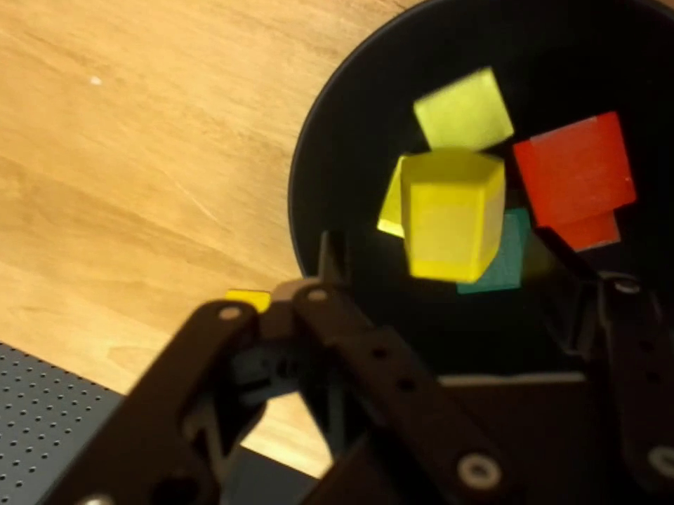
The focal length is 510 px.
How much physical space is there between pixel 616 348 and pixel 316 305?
6.0cm

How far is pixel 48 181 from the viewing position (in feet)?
1.085

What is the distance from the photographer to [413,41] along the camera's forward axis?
0.650ft

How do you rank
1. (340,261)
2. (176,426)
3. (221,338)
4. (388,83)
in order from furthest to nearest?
1. (388,83)
2. (340,261)
3. (221,338)
4. (176,426)

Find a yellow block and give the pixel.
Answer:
(464, 111)

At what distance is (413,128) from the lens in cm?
23.6

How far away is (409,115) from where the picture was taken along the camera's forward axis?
0.231 metres

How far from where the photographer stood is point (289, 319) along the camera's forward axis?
115 millimetres

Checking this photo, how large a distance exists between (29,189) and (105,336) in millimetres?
107

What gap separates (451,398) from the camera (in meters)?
0.079

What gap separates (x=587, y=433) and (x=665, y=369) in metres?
0.019

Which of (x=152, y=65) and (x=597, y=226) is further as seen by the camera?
(x=152, y=65)

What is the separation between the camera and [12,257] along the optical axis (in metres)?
0.361

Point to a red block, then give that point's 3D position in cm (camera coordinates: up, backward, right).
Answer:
[575, 172], at (3.3, -20.9, 9.9)

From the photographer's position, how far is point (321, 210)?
22.4 cm

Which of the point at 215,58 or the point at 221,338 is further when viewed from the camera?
the point at 215,58

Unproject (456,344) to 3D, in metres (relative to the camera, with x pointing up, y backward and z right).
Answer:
(-0.046, -0.253, 0.060)

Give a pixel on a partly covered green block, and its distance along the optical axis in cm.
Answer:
(505, 264), 24.1 cm

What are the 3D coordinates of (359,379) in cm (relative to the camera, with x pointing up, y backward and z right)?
(-2.1, -8.5, 0.4)

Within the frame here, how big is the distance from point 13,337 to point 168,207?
0.572ft
